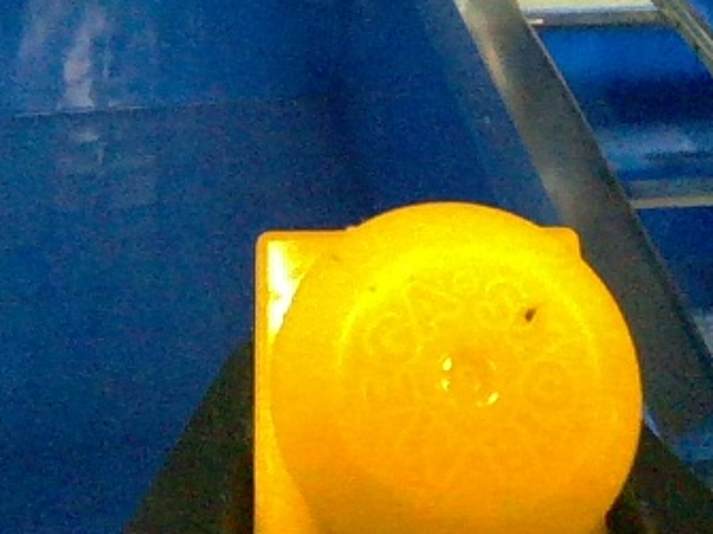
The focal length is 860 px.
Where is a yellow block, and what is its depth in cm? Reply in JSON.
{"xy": [450, 420], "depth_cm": 6.2}
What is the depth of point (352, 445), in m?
0.062
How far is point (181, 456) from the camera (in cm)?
7.5
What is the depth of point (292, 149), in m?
0.548
